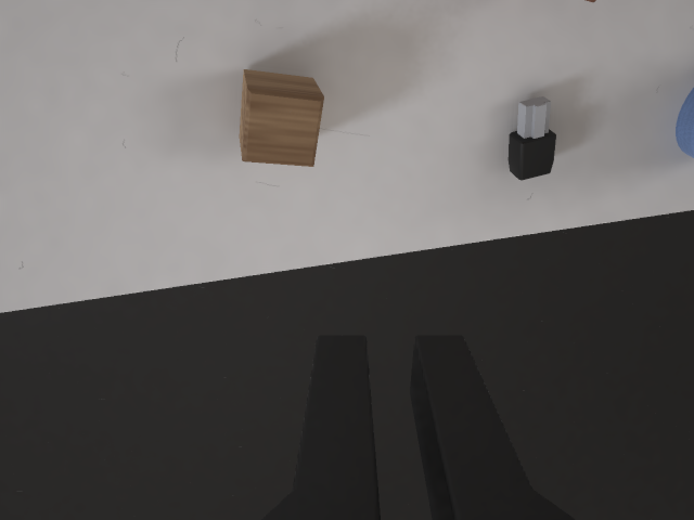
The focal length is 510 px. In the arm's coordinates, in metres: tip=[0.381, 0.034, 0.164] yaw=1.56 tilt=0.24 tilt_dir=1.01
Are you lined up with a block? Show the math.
Block: at (280, 118)
Where the gripper would land: (305, 148)
Offset right in the picture: about -0.008 m
Offset up in the picture: about 0.012 m
Picture right, in the arm's axes = (cos(yaw), sin(yaw)) = (cos(1.56), sin(1.56)) = (0.011, 1.000)
Picture up, in the arm's axes = (-sin(yaw), cos(yaw)) = (-1.000, 0.011)
Move = offset right * picture right + offset up * picture up = -0.008 * (0.011, 1.000) + 0.012 * (-1.000, 0.011) = (-0.012, -0.008) m
New position = tip + move = (0.381, 0.034) + (-0.012, -0.008) = (0.369, 0.026) m
Length of the move = sqrt((-0.012)^2 + (-0.008)^2) = 0.014 m
Lined up (within 0.02 m)? 0.014 < 0.02, so yes
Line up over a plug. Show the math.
Plug: at (531, 140)
Where the gripper would land: (305, 148)
Offset right in the picture: about 0.103 m
Offset up in the picture: about -0.010 m
Picture right, in the arm's axes = (cos(yaw), sin(yaw)) = (cos(1.56), sin(1.56)) = (0.011, 1.000)
Picture up, in the arm's axes = (-sin(yaw), cos(yaw)) = (-1.000, 0.011)
Move = offset right * picture right + offset up * picture up = 0.103 * (0.011, 1.000) + (-0.010) * (-1.000, 0.011) = (0.011, 0.103) m
New position = tip + move = (0.381, 0.034) + (0.011, 0.103) = (0.392, 0.137) m
Length of the move = sqrt(0.011^2 + 0.103^2) = 0.104 m
Lined up before the move (within 0.02 m)? 0.104 >= 0.02, so no
